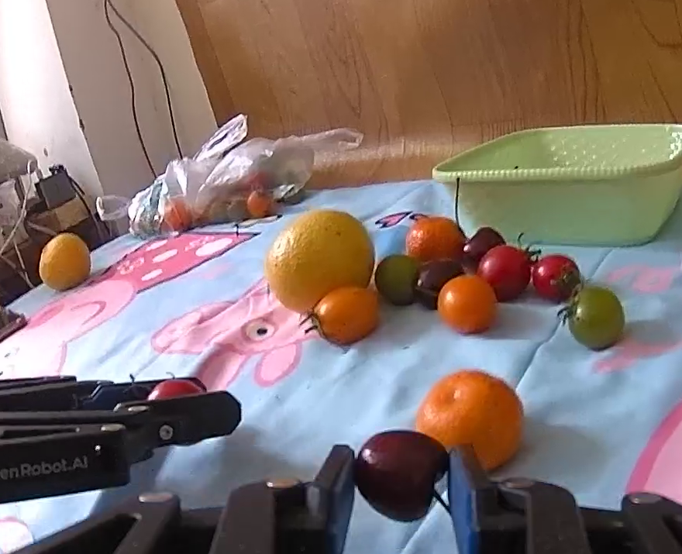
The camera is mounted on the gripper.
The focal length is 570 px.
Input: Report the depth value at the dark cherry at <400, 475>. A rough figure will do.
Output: 13 cm
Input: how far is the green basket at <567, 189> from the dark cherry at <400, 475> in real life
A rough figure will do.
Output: 25 cm
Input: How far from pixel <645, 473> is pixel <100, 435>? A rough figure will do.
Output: 18 cm
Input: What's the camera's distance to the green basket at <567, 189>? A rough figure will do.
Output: 33 cm
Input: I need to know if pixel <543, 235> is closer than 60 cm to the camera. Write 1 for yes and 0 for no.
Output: 1
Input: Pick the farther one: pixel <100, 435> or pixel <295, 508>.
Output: pixel <100, 435>
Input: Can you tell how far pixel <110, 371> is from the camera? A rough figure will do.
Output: 37 cm
